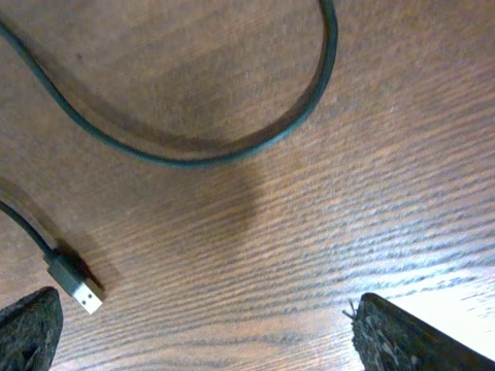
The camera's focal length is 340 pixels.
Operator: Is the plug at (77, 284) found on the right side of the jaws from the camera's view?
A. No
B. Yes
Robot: A.
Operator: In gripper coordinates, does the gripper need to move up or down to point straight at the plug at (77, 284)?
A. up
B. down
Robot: B.
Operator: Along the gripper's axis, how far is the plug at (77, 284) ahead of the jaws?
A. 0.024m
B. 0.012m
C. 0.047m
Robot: C.
